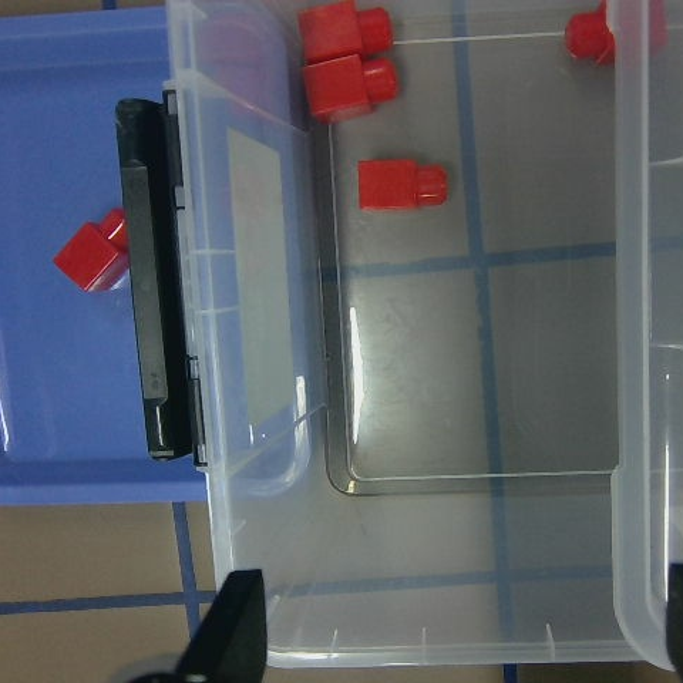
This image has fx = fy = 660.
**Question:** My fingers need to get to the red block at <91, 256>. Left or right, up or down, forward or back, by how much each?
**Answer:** 9.0 in left, 3.3 in up, 11.4 in forward

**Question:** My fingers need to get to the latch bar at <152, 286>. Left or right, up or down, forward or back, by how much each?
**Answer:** 5.5 in left, 2.6 in up, 6.6 in forward

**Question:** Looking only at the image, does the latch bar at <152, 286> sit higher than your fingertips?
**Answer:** yes

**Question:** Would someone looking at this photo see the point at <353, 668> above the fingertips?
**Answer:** no

